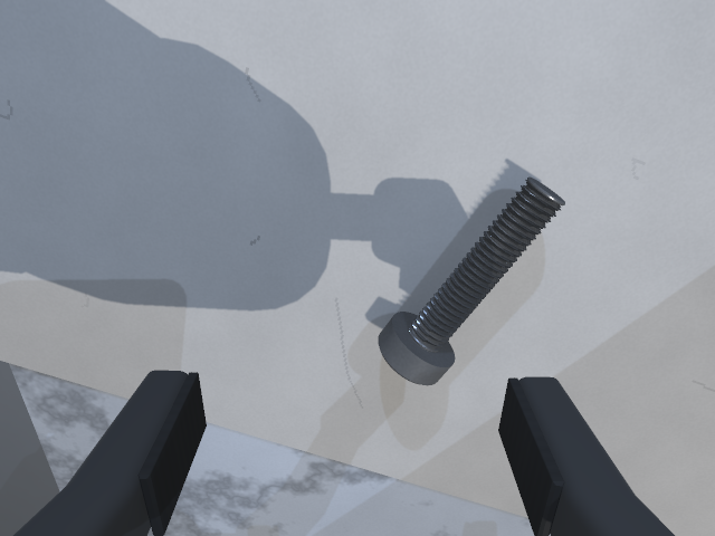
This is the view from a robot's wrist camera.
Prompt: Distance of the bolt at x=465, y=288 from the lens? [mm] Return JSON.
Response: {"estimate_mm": 112}

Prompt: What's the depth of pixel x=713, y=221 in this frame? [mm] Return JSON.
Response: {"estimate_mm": 114}

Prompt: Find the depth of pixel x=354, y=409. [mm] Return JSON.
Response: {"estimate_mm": 148}

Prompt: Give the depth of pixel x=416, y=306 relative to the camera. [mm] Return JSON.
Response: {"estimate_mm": 130}

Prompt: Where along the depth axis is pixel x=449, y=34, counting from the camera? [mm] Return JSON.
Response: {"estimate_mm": 99}

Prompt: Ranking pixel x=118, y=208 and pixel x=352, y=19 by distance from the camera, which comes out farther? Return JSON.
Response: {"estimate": "pixel x=118, y=208"}

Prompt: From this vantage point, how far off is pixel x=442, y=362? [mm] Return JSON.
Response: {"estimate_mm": 119}

